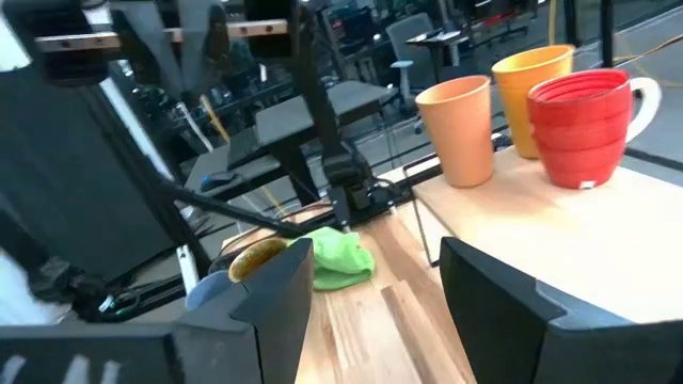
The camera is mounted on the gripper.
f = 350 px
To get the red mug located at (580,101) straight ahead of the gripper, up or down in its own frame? up
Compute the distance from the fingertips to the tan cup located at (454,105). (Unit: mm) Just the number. 324
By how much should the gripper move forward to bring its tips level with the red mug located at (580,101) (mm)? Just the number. 240
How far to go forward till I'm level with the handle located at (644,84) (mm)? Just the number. 275
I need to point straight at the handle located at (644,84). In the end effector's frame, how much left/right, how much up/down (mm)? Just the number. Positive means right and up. 292, 35
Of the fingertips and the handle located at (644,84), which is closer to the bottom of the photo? the fingertips
